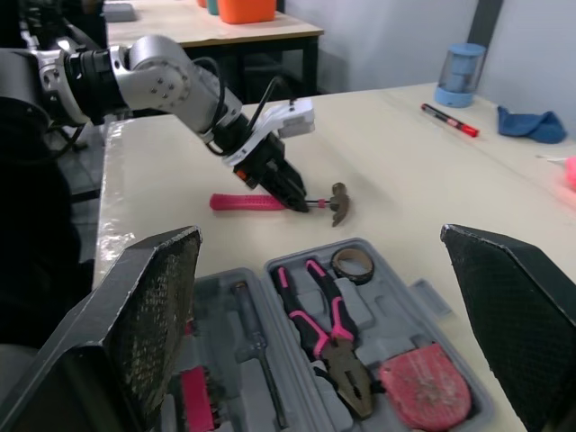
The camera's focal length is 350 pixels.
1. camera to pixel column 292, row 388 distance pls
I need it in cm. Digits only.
25.1
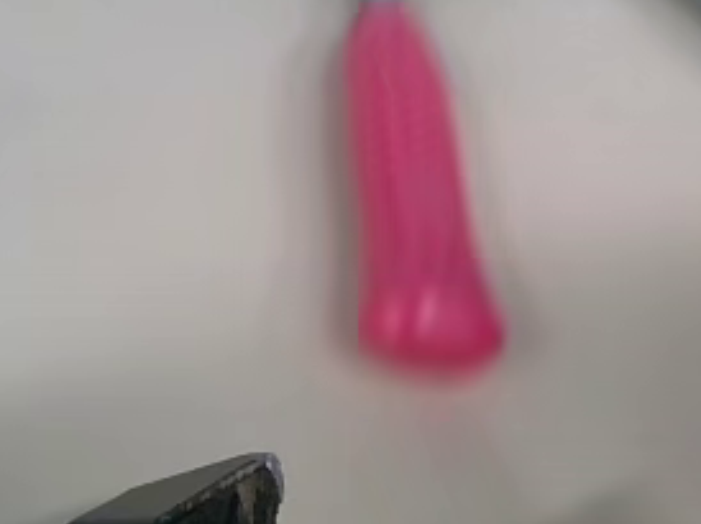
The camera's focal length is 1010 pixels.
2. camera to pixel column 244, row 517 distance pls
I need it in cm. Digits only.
9.3
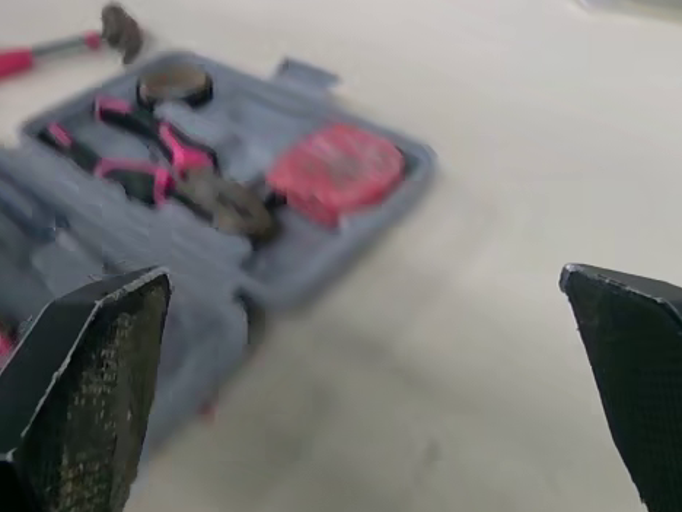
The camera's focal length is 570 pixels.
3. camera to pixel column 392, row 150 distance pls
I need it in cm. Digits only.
26.3
